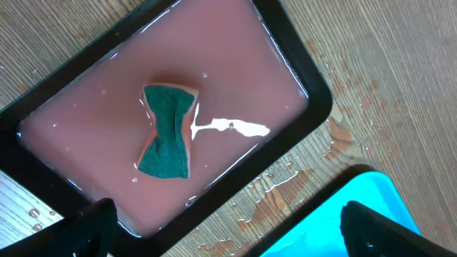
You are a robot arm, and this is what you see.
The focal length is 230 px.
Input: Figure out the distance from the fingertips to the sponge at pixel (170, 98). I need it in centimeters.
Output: Roughly 14.0 centimetres.
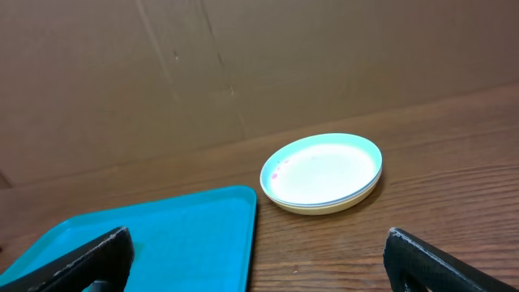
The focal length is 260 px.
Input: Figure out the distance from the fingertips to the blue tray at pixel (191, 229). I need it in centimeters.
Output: Roughly 33.6 centimetres.
